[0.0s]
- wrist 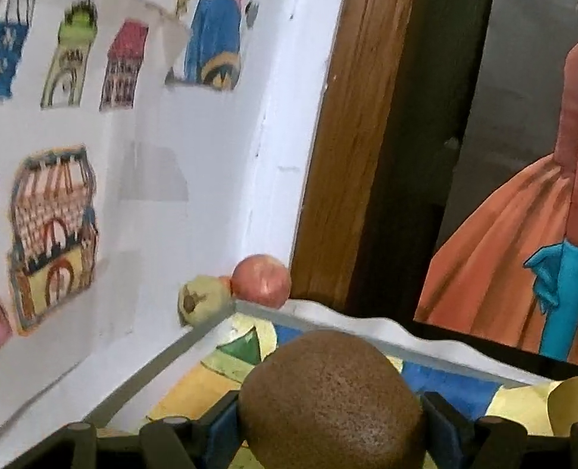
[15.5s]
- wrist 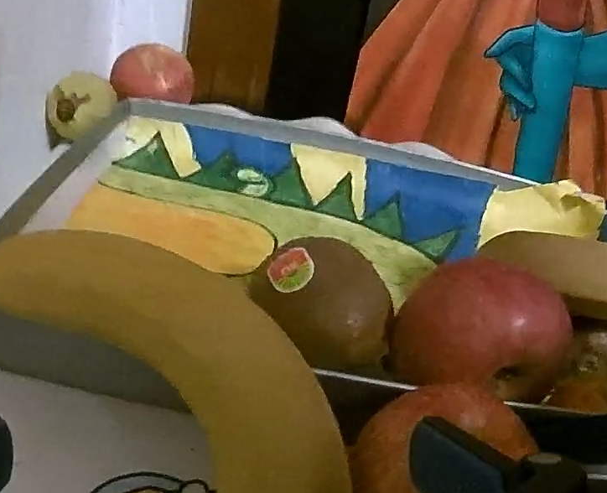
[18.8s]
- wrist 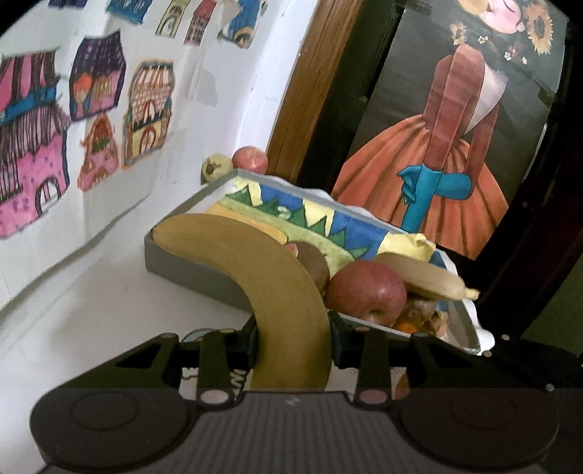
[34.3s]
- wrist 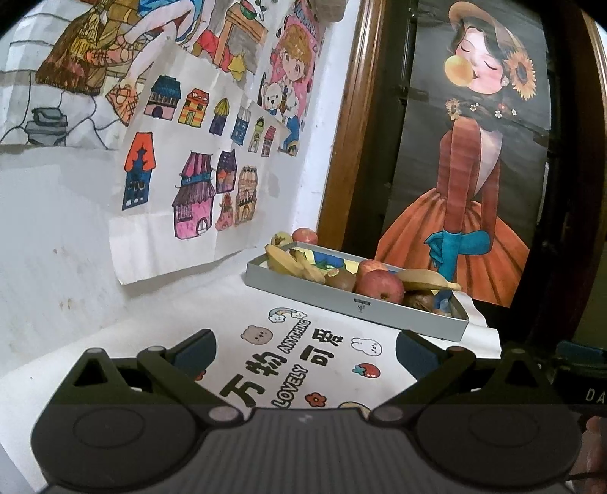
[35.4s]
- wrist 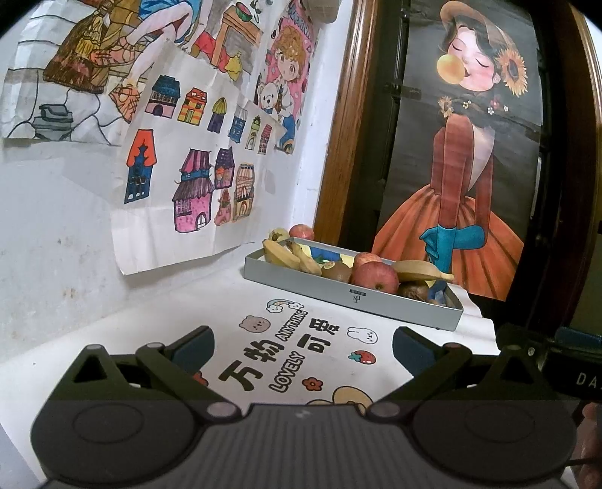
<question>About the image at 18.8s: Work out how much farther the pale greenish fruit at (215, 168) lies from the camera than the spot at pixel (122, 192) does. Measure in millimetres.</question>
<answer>183</answer>
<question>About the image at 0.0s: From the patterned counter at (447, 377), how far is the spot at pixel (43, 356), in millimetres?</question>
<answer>341</answer>
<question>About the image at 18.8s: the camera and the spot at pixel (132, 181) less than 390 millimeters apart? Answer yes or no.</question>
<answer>yes</answer>
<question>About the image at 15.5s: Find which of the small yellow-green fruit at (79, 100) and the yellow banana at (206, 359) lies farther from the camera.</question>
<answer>small yellow-green fruit</answer>
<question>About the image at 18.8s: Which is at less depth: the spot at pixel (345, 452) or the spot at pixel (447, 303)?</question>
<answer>spot at pixel (345, 452)</answer>
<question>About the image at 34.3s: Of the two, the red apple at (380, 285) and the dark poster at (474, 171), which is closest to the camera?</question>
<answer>red apple</answer>
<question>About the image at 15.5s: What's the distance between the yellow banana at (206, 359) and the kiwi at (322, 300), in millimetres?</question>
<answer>73</answer>
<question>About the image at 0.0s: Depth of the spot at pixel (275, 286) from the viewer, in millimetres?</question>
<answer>470</answer>
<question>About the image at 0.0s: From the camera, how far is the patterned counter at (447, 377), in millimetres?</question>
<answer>378</answer>
